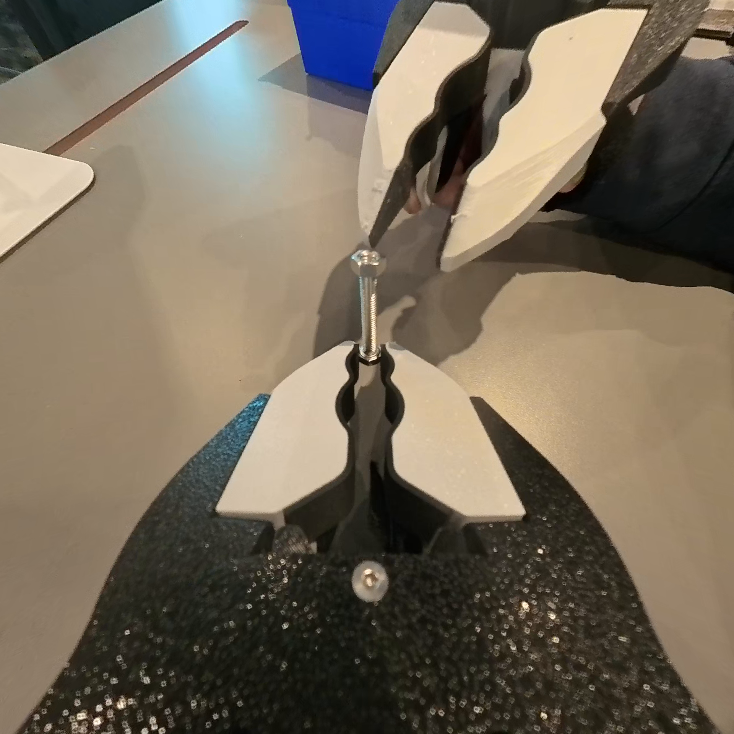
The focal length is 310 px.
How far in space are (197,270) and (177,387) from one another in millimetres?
89

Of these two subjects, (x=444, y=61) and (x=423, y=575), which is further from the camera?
(x=444, y=61)

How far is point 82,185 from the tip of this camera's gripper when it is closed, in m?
0.30

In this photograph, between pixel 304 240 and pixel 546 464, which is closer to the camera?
pixel 546 464

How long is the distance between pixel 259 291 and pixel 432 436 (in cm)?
16.6

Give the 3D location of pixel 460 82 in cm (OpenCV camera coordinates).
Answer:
(3.2, -9.8, 10.6)

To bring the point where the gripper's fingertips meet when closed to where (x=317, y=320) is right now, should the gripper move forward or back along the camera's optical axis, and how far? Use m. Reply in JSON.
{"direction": "forward", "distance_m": 0.049}

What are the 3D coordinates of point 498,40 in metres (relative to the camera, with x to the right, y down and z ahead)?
(0.051, -0.127, 0.120)

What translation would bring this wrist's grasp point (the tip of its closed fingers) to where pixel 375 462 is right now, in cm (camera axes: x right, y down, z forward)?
(0.4, 5.6, 0.8)

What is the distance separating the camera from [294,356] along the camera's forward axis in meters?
0.18

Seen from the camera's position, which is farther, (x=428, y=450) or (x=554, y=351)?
(x=554, y=351)

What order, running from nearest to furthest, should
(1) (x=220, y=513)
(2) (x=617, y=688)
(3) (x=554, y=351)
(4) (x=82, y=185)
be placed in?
(2) (x=617, y=688)
(1) (x=220, y=513)
(3) (x=554, y=351)
(4) (x=82, y=185)

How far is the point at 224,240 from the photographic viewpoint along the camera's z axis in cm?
22.8

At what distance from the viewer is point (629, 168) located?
0.17m

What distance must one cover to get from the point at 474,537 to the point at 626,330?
190 mm

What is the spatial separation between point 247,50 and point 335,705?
0.57m

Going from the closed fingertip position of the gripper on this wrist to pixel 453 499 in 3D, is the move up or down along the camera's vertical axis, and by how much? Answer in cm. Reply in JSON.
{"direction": "down", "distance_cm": 3.8}

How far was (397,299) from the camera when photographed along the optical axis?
0.654 feet

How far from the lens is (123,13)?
775mm

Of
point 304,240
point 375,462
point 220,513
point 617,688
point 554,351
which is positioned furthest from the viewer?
point 304,240

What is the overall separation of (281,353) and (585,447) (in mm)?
169

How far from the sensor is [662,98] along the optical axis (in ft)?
0.52

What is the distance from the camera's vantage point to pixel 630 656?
4.5 cm

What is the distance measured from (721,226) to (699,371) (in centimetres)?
8.8

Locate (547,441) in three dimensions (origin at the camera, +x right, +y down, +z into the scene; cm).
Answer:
(9.1, 3.8, 15.5)

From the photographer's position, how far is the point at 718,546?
0.13m

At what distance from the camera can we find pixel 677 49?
86 millimetres
